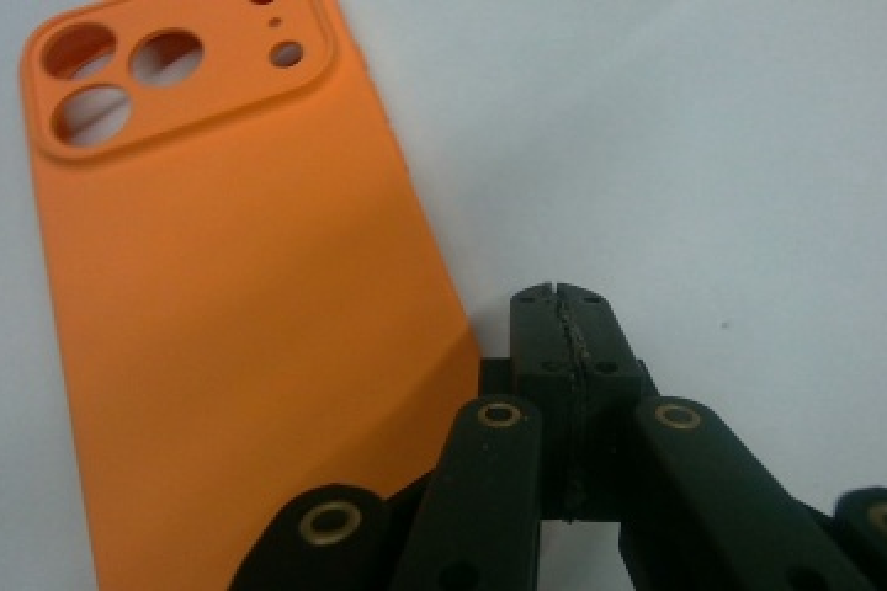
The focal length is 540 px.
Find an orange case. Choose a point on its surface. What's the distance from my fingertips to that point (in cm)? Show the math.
Where the fingertips would meet: at (553, 331), depth: about 11.4 cm
Orange case: at (269, 353), depth: about 10.4 cm
Forward = object depth - fingertip depth = 10.4 - 11.4 = -1.0 cm
Right of the fingertips: about -5.6 cm
Down from the fingertips: about 0.4 cm
Straight-line distance = sqrt(forward^2 + right^2 + down^2) = sqrt((-1.0)^2 + (-5.6)^2 + 0.4^2) = 5.7 cm
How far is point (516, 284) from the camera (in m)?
0.121
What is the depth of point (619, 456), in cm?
7.7
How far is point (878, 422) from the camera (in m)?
0.112
